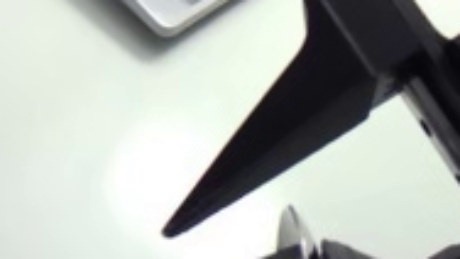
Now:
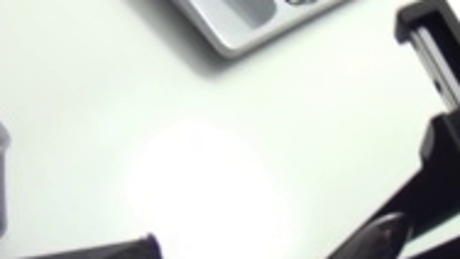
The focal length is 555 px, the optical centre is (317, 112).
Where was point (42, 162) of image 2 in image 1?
out of view
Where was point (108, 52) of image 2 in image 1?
[44, 47]
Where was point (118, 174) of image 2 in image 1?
[63, 170]
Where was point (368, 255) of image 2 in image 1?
moved
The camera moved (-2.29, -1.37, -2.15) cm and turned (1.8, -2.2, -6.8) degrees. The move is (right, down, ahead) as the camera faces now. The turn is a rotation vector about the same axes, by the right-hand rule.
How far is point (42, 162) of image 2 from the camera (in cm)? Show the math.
Same point in image 1: out of view, so can't triangulate
Depth ~ 35.8 cm
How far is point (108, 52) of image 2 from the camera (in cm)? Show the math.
Same point in image 1: (44, 47)
Lens distortion: too large to triangulate
Depth ~ 43.5 cm
